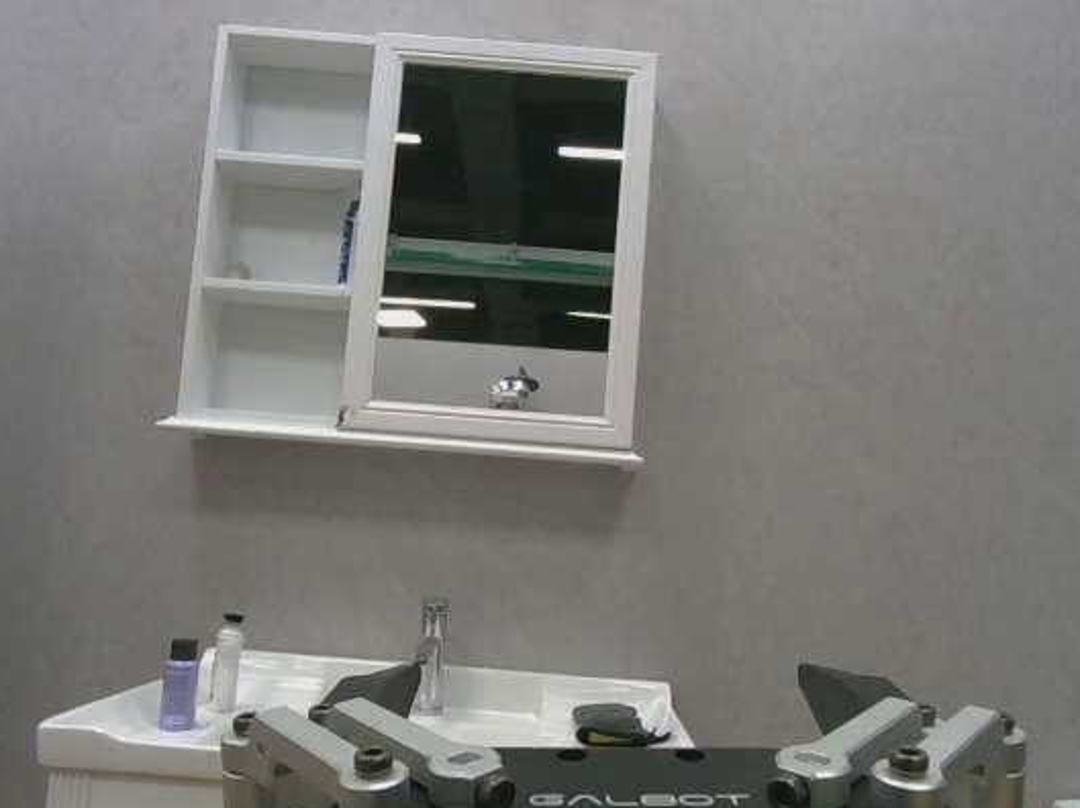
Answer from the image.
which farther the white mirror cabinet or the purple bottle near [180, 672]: white mirror cabinet
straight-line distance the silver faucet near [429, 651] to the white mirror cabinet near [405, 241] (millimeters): 650
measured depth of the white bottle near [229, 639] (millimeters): 1155
